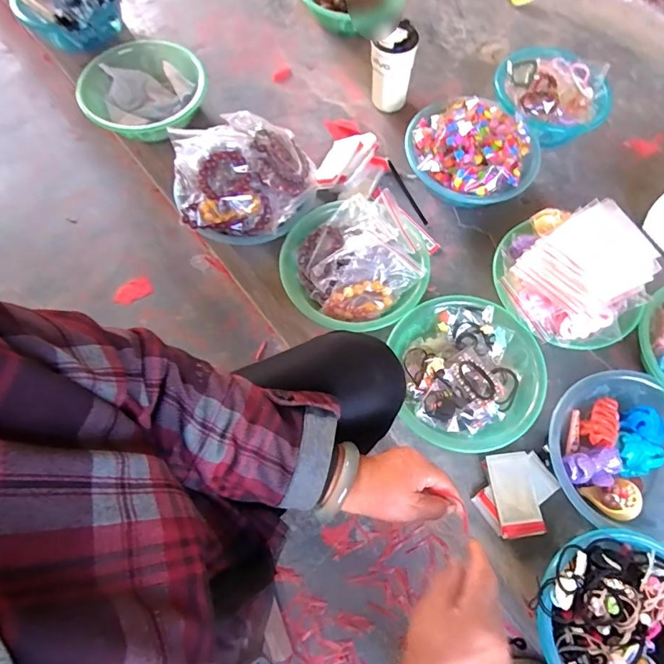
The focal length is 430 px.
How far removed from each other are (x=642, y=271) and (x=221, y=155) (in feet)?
2.240

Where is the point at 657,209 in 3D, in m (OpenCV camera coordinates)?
(0.599, -0.223, 0.782)

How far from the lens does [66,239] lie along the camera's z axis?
108.4 centimetres

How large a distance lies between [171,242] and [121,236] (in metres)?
0.121

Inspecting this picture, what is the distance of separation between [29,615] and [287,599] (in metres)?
0.648

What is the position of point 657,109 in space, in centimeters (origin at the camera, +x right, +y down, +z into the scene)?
(69.0, -46.7, 91.9)

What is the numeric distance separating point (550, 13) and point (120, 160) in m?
1.107

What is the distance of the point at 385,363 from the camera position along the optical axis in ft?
1.527

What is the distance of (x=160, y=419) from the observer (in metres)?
0.346

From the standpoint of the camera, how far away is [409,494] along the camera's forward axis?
37.2cm

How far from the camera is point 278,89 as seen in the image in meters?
0.959

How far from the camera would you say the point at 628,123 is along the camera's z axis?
0.912m

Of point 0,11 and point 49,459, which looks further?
point 0,11

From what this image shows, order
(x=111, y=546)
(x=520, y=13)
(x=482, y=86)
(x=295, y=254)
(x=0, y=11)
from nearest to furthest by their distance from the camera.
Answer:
(x=111, y=546) < (x=295, y=254) < (x=482, y=86) < (x=520, y=13) < (x=0, y=11)

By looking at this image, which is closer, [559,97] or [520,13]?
[559,97]

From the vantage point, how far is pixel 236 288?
99.7 cm

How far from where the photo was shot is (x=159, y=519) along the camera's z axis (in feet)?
0.874

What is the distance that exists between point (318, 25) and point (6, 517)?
1.113m

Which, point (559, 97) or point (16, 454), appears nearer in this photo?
point (16, 454)

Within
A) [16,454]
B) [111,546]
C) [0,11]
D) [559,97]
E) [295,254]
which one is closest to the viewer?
[16,454]

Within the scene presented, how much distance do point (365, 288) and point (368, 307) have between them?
0.110 ft

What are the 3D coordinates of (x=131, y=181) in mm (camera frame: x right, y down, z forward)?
(-479, -355, 1093)

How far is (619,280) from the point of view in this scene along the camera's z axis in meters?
0.625
